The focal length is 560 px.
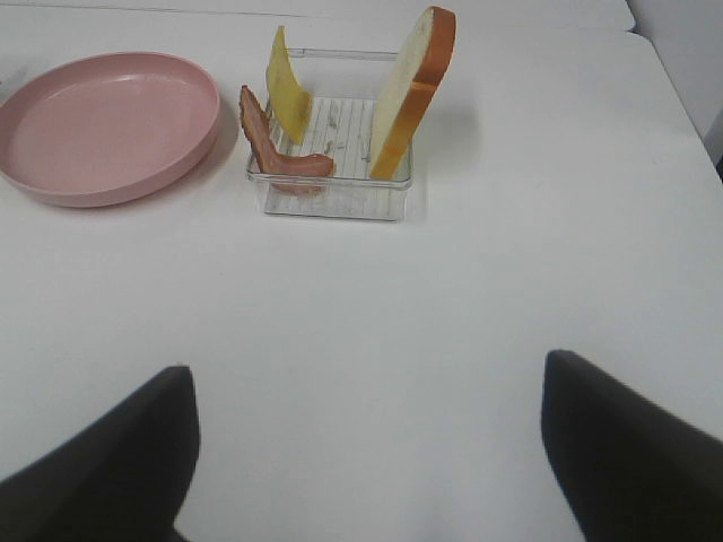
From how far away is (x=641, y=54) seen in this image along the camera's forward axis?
644mm

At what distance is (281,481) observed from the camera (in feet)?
1.119

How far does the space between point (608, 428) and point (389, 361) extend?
30.4 centimetres

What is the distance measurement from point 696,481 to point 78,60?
0.638 m

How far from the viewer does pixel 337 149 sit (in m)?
0.538

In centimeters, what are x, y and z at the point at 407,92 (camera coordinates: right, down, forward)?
(3.6, -12.2, 43.9)

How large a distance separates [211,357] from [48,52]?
45.8 cm

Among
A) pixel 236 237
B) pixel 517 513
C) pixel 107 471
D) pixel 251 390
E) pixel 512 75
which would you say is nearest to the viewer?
pixel 107 471

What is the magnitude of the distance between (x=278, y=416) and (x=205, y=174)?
0.808 feet

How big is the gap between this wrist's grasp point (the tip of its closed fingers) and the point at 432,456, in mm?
253

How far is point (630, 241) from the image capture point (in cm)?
46.6

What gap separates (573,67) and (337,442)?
1.609ft

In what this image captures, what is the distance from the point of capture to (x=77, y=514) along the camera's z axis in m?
0.072

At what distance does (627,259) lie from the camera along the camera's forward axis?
45.4 centimetres

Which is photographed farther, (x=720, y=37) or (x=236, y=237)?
(x=720, y=37)

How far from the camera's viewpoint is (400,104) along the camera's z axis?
1.469 ft

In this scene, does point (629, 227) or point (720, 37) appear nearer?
point (629, 227)

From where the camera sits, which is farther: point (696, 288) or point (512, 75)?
point (512, 75)

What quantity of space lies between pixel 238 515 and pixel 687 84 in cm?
57.7

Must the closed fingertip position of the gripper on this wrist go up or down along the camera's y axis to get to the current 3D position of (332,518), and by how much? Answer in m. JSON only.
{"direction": "down", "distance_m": 0.124}

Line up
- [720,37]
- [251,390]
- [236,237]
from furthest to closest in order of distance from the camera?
[720,37] > [236,237] > [251,390]

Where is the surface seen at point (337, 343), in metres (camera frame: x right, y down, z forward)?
(-0.017, 0.067, 0.402)

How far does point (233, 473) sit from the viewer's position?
344 millimetres

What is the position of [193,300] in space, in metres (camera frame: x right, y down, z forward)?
(-0.126, 0.038, 0.425)

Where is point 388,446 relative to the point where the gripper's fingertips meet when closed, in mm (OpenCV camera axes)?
(16, 92, 234)

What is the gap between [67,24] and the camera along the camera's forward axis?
26.76 inches

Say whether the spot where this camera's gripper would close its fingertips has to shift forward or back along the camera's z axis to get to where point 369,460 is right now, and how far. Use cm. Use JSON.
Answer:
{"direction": "forward", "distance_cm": 22.9}
